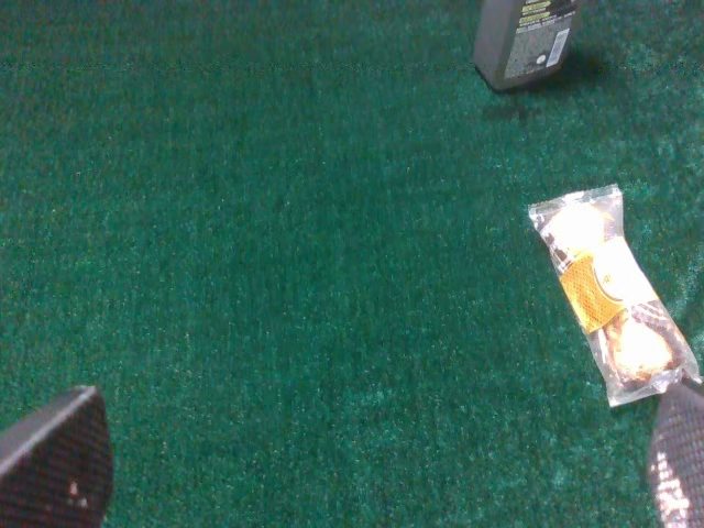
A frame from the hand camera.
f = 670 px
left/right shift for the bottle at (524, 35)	4.6 inches right
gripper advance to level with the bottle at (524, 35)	15.9 inches
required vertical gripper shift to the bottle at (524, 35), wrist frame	1.5 inches up
